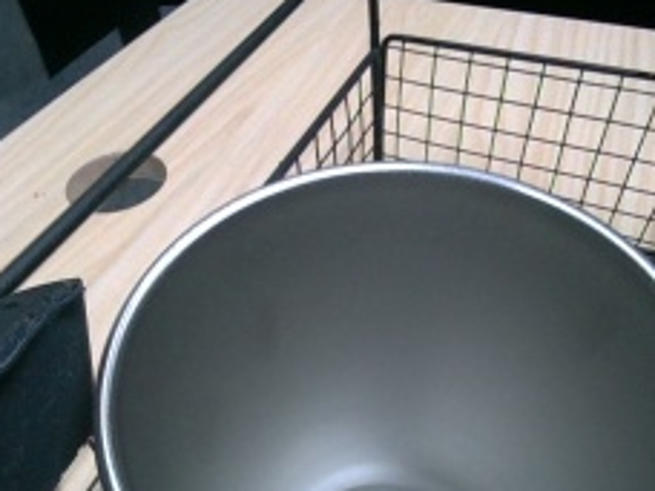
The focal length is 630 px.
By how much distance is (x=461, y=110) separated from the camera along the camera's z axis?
344 mm

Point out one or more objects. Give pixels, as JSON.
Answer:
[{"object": "cup", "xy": [409, 391]}]

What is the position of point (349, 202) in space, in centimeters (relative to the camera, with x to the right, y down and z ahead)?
(0.4, -0.7, 10.7)

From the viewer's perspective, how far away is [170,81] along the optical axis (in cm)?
38.5

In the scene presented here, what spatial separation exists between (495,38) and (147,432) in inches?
14.70

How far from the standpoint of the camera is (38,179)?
320mm

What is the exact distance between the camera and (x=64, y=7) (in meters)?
1.34

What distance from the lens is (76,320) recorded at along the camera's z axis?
0.254 ft

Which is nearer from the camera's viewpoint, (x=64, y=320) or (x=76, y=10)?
(x=64, y=320)

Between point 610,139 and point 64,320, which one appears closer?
point 64,320

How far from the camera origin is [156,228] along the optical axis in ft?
0.94

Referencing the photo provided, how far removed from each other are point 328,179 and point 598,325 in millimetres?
51

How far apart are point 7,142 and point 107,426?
1.061 ft

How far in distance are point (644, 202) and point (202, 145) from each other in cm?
21.9

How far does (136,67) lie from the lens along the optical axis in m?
0.40

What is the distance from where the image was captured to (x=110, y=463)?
0.240 feet

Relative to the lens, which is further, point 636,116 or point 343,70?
point 343,70

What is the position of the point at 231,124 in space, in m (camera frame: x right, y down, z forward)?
(-0.053, -0.066, 0.345)
